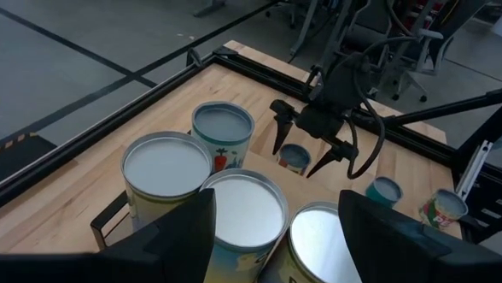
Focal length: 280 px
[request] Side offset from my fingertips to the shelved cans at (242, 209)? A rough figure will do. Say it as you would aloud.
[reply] twenty millimetres left
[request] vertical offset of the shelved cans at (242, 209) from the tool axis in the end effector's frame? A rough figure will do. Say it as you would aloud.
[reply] forty-one millimetres down
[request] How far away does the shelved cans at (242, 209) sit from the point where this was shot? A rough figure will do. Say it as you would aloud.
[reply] one hundred eighty-five millimetres
